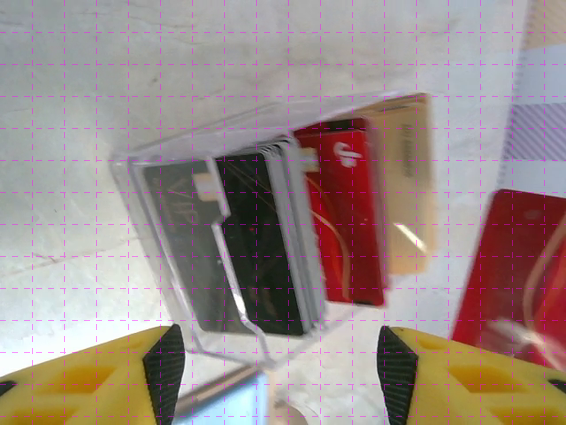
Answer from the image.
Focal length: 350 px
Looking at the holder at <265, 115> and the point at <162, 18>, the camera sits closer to the point at <162, 18>.
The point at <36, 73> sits 0.117 meters from the camera.
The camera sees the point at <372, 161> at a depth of 0.144 meters.
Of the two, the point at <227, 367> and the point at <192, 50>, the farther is the point at <227, 367>.
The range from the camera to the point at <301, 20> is 0.196 meters.
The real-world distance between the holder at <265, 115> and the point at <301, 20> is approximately 0.060 meters.
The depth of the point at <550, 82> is 0.535 meters.
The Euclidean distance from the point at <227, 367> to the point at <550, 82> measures 0.635 meters.
